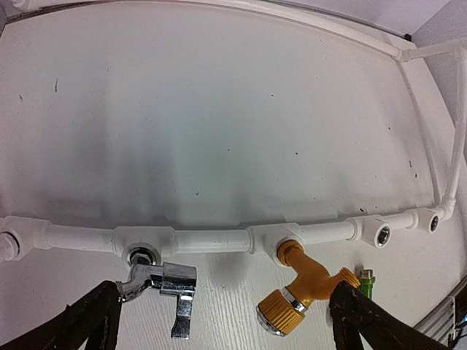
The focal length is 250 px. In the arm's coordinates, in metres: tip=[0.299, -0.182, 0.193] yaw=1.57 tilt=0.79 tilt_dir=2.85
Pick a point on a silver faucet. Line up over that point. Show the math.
Silver faucet: pixel (174, 280)
Where the gripper would land: (191, 270)
Offset right in the picture ≈ -0.015 m
Offset up in the picture ≈ -0.008 m
Picture right, in the arm's axes = (cos(yaw), sin(yaw)) = (cos(1.57), sin(1.57)) = (0.001, 1.000)
Picture up, in the arm's axes = (-sin(yaw), cos(yaw)) = (-1.000, 0.001)
Move = offset right × picture right + offset up × picture up = -0.015 × (0.001, 1.000) + (-0.008) × (-1.000, 0.001) = (0.008, -0.015) m
Target = tip + move = (0.299, -0.182) + (0.008, -0.015) = (0.307, -0.197) m
Length of the move = √(0.008² + (-0.015)²) = 0.017 m
Lined up before moving (within 0.02 m)? 0.017 < 0.02, so yes
